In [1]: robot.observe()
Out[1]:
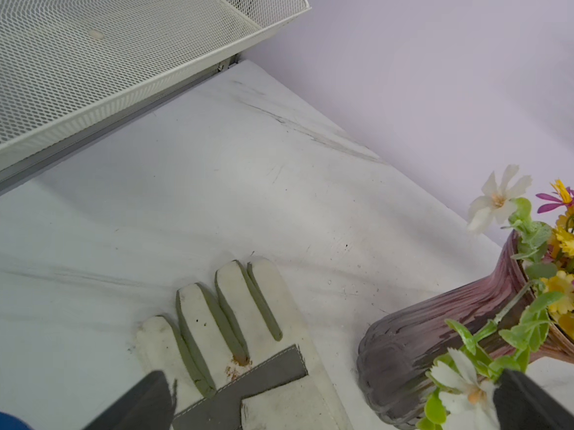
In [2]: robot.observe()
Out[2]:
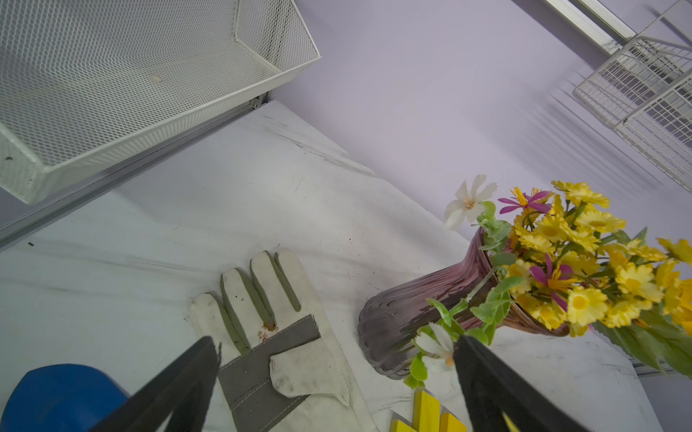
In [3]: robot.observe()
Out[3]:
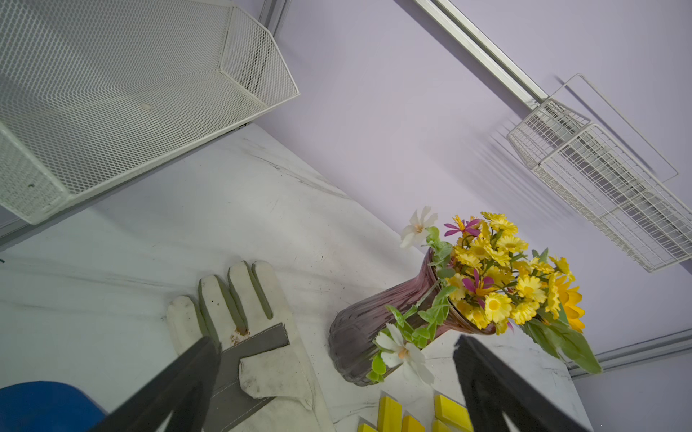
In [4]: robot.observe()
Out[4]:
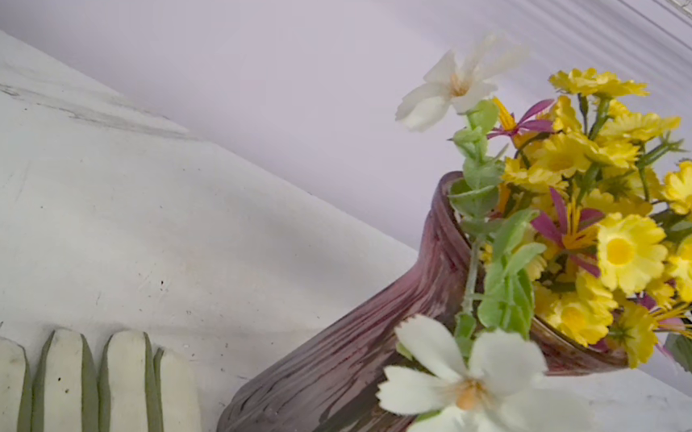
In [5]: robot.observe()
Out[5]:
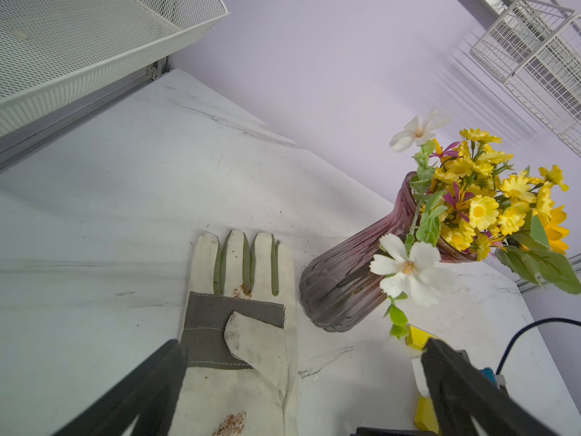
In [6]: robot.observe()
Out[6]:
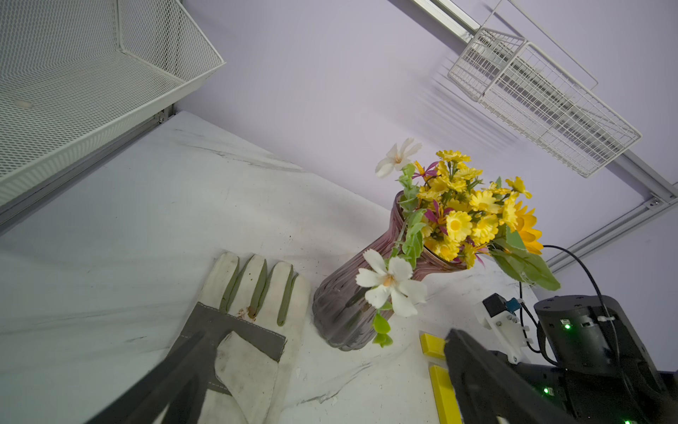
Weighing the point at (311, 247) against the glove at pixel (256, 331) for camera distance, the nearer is the glove at pixel (256, 331).
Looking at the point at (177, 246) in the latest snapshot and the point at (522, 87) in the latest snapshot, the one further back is the point at (522, 87) in the latest snapshot.
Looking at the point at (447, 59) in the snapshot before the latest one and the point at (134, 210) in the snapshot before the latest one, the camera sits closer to the point at (134, 210) in the snapshot before the latest one.
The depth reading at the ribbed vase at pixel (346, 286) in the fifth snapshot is 30 cm.
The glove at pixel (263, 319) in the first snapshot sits 34 cm from the camera.
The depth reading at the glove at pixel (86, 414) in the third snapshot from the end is 29 cm.
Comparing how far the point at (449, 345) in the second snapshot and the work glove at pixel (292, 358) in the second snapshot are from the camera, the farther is the work glove at pixel (292, 358) in the second snapshot.
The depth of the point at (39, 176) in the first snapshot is 36 cm.
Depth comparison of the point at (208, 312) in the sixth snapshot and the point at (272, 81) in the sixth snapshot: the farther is the point at (272, 81) in the sixth snapshot.
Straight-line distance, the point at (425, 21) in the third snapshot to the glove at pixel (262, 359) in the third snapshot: 57 cm.
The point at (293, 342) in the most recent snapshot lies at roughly 32 cm from the camera.
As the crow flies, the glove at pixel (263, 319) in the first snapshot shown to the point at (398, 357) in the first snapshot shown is 14 cm.
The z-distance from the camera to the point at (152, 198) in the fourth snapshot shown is 47 cm.
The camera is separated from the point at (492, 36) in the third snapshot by 42 cm.
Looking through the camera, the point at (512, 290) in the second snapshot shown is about 17 cm away.
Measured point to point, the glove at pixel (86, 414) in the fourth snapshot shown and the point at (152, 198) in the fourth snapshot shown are 21 cm apart.
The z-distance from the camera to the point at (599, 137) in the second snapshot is 42 cm.
